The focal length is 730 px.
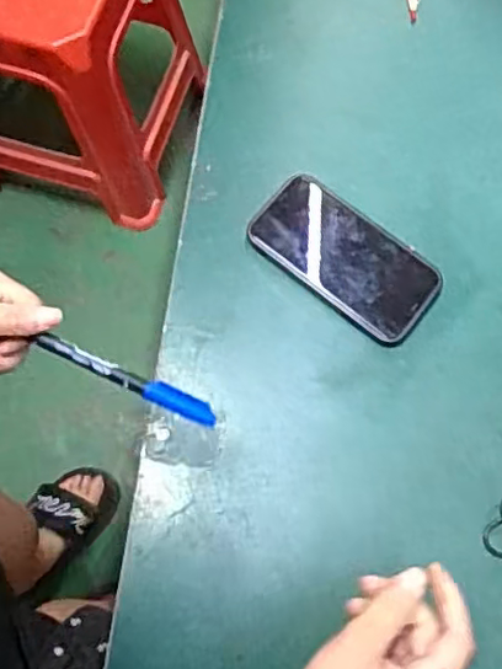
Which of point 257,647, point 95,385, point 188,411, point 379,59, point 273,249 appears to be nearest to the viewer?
point 188,411

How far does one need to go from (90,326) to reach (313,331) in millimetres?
755

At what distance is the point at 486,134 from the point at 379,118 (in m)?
0.10

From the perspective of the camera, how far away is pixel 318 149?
641 millimetres

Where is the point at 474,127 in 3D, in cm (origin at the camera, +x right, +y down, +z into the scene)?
(20.9, -19.4, 65.2)

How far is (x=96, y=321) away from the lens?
50.23 inches

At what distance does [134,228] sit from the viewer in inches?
51.24

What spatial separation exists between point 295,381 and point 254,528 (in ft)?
0.37

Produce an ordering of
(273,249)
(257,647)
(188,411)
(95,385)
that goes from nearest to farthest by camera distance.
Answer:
(188,411) < (257,647) < (273,249) < (95,385)

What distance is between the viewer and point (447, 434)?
572mm

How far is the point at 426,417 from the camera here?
0.57 meters

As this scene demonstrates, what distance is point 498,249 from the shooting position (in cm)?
61.0

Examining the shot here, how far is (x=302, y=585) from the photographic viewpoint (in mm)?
548

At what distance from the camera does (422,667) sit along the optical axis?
0.35 m

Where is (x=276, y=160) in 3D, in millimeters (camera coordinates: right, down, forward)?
(23, -156, 636)

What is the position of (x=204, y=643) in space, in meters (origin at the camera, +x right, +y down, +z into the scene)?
(-0.031, 0.213, 0.542)

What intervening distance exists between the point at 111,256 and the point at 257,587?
85.5cm

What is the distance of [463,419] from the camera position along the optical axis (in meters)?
0.57

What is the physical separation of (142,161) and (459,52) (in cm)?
65.0

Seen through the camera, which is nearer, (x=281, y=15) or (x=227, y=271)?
(x=227, y=271)

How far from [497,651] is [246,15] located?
58.7cm

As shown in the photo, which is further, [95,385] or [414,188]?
[95,385]

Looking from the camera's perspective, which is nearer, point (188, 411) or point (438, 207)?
point (188, 411)
